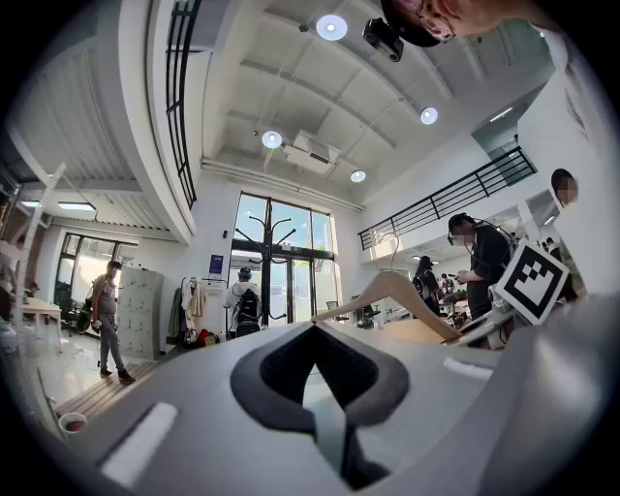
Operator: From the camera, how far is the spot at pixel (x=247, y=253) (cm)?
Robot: 388
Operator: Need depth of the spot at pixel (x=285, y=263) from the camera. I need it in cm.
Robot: 440
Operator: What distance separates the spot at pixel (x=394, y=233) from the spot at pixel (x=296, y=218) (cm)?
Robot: 341
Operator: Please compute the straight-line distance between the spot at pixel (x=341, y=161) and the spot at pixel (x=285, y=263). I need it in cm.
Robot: 415
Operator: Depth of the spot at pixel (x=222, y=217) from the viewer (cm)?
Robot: 361
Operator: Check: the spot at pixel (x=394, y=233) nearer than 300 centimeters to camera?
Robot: no
